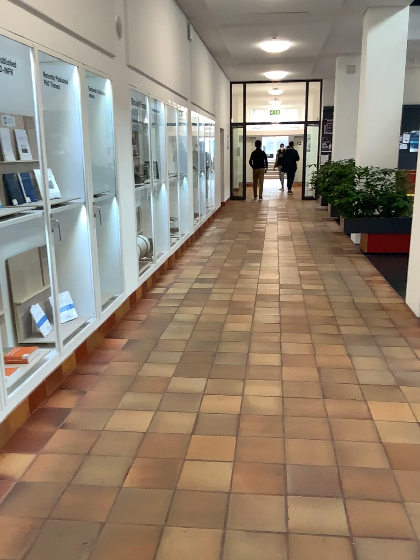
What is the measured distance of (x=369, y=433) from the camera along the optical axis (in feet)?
9.46

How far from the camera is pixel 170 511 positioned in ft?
7.52

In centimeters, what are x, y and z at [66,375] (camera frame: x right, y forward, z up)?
(-98, 368, -66)

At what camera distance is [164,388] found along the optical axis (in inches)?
139

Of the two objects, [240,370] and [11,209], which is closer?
[11,209]

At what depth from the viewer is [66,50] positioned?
363 cm

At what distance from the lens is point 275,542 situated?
6.85 ft

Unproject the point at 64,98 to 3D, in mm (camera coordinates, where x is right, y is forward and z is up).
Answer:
(-1090, 4037, 1358)

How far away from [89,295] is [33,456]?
76.3 inches

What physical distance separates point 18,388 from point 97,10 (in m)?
2.98

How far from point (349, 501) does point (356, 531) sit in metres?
0.19

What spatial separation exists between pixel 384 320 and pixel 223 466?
106 inches

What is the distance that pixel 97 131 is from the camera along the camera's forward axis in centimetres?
467

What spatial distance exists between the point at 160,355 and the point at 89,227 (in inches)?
49.3

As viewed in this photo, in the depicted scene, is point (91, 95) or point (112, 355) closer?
point (112, 355)

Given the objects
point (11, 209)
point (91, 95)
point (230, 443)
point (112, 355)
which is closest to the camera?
point (230, 443)

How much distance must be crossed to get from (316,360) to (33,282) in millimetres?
2116

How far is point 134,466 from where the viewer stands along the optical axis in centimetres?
263

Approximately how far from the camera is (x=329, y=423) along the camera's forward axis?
301 cm

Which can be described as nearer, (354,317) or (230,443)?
(230,443)

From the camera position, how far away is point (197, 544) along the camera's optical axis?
2.09m

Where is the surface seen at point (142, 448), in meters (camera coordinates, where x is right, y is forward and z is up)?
(-0.35, 2.79, -0.88)

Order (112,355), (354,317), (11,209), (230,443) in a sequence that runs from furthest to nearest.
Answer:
(354,317)
(112,355)
(11,209)
(230,443)
